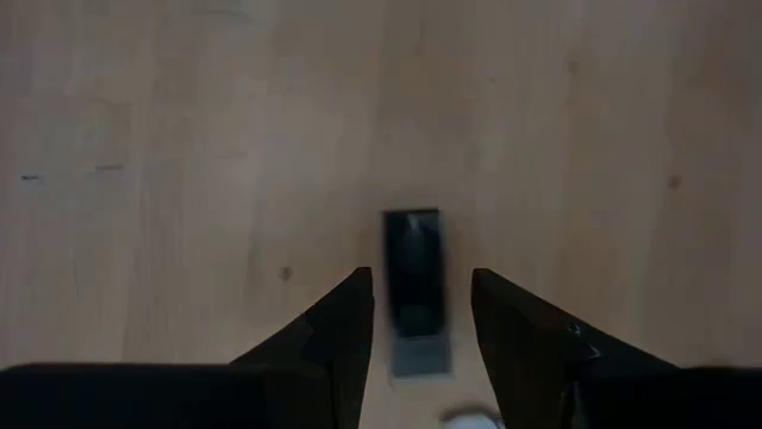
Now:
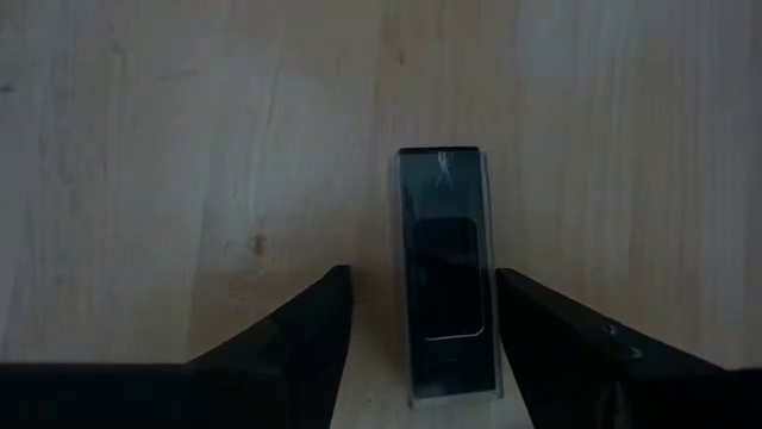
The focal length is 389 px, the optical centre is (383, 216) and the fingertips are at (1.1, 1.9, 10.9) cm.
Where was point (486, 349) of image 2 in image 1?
[442, 346]
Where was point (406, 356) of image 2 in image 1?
[389, 350]
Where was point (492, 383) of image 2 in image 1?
[445, 368]
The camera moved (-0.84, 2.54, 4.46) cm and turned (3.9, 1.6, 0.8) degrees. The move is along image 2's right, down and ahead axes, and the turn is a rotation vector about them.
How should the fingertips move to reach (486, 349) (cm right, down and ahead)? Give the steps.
Same point in image 1: (442, 346)
Lens distortion: small
With the camera's turn undone = (442, 346) rotated by (-3.9, -1.6, -0.8) degrees = (434, 375)
Disparity in x = 434 − 486 = -52 px
Pixels from centre = 434 − 383 = 51 px
Depth = (focal length × move right − pixels from centre × move ahead) ÷ disparity = (389 × (-0.84) − 51 × 4.46) ÷ (-52) = (-326.76 − 227.46) ÷ (-52) = -554.22 ÷ (-52) = 10.7 cm
Right of the camera = (x − centre x) × depth ÷ focal length = (486 − 383) × 10.7 ÷ 389 = 2.8 cm
Down from the camera = (y − centre y) × depth ÷ focal length = (349 − 216) × 10.7 ÷ 389 = 3.7 cm
Offset = (right, down, depth) − fingertips = (2.8, 3.7, 10.7) − (1.1, 1.9, 10.9) = (1.7, 1.8, -0.2) cm
Would the fingertips close on that exact spot? maybe
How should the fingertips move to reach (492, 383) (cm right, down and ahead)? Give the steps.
Same point in image 1: (445, 368)
Lens distortion: small
With the camera's turn undone = (445, 368) rotated by (-3.9, -1.6, -0.8) degrees = (438, 398)
Disparity in x = 438 − 492 = -54 px
Pixels from centre = 438 − 383 = 55 px
Depth = (focal length × move right − pixels from centre × move ahead) ÷ disparity = (389 × (-0.84) − 55 × 4.46) ÷ (-54) = (-326.76 − 245.3) ÷ (-54) = -572.06 ÷ (-54) = 10.6 cm
Right of the camera = (x − centre x) × depth ÷ focal length = (492 − 383) × 10.6 ÷ 389 = 3.0 cm
Down from the camera = (y − centre y) × depth ÷ focal length = (383 − 216) × 10.6 ÷ 389 = 4.6 cm
Offset = (right, down, depth) − fingertips = (3.0, 4.6, 10.6) − (1.1, 1.9, 10.9) = (1.9, 2.7, -0.3) cm
Would the fingertips close on that exact spot? no
